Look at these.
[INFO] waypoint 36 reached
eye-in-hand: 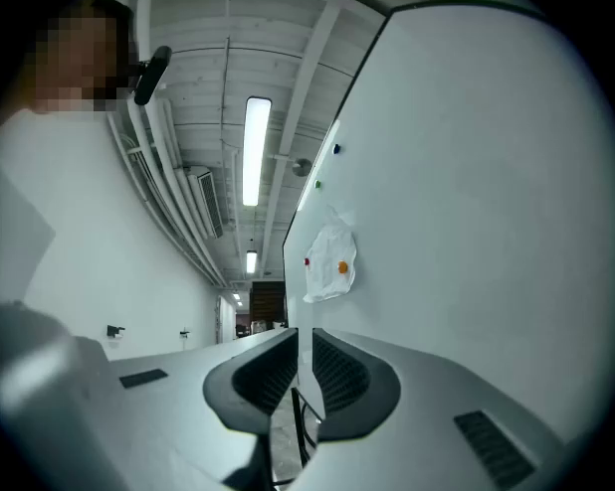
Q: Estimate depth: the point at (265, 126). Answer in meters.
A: 1.08
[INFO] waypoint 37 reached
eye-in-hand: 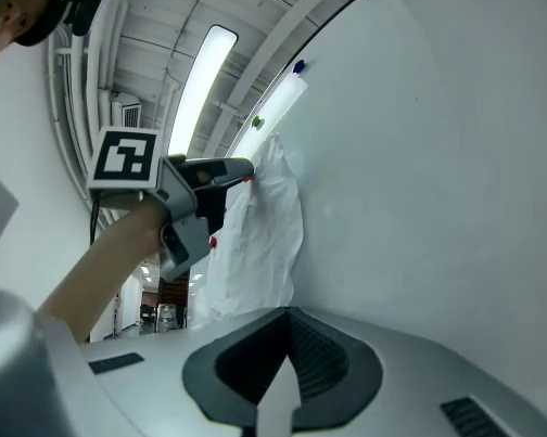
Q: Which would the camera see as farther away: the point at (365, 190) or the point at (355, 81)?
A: point at (355, 81)
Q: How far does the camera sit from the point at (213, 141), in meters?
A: 1.60
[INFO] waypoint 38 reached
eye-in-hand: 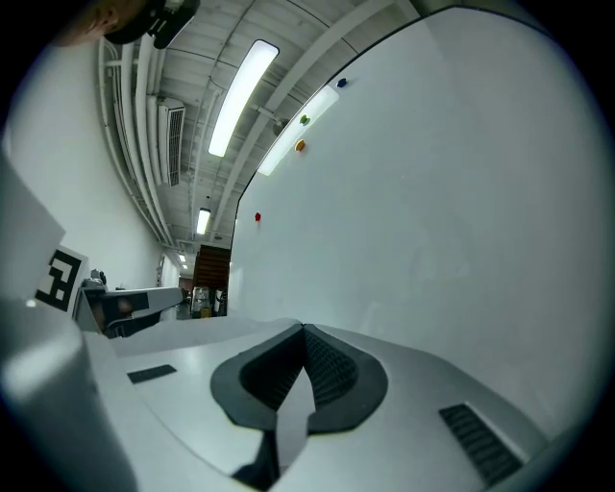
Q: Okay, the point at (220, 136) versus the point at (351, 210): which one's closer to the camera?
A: point at (351, 210)
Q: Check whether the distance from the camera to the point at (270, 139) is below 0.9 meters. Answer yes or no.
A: no
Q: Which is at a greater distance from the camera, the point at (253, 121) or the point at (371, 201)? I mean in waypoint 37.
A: point at (253, 121)
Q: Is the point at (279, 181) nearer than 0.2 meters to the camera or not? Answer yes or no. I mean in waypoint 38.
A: no
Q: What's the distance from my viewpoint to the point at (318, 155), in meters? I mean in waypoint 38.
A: 0.24
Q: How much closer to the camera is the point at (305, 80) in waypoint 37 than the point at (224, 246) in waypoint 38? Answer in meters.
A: 3.81
